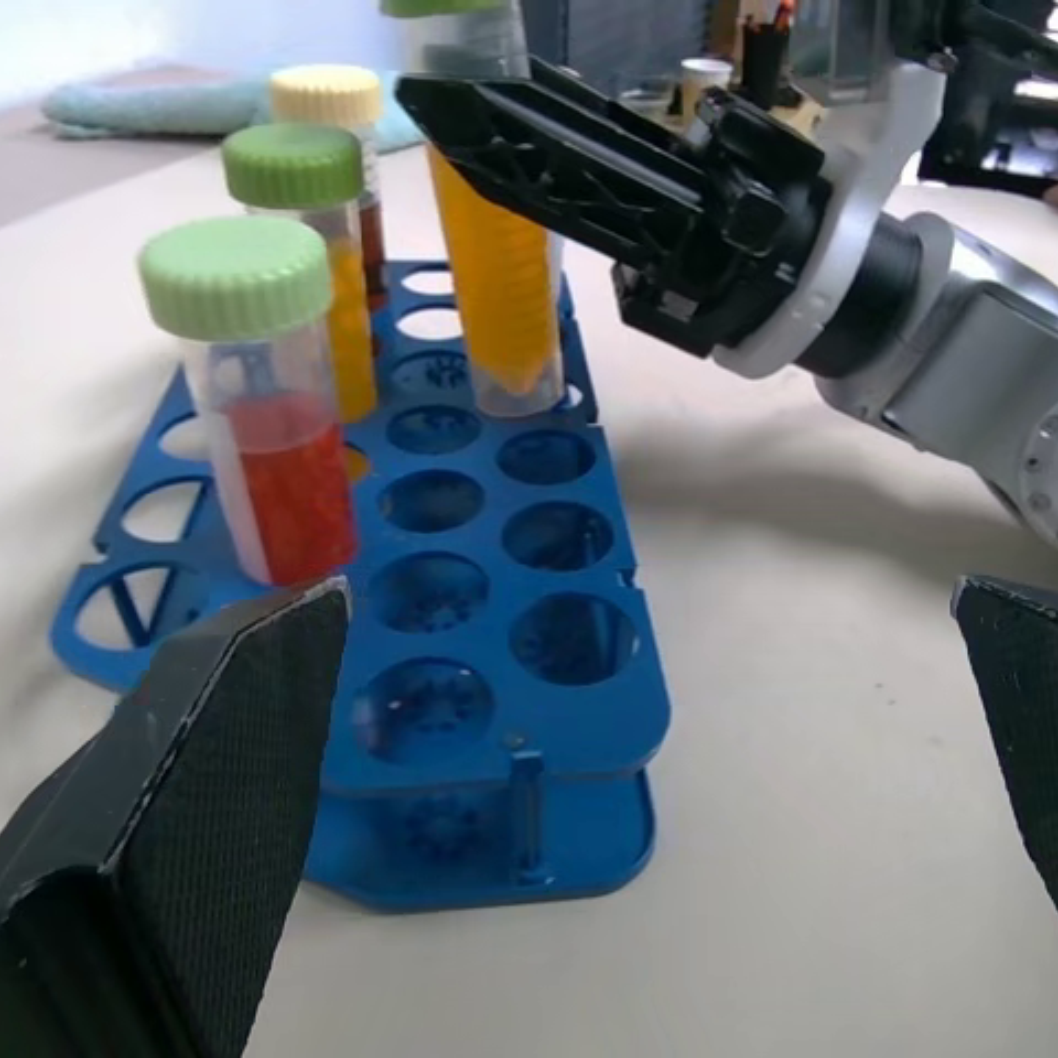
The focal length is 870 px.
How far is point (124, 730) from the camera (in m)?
0.066
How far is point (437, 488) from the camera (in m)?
0.247
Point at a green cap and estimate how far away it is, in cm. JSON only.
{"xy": [228, 276], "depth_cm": 16.7}
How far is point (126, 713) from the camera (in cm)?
6.8
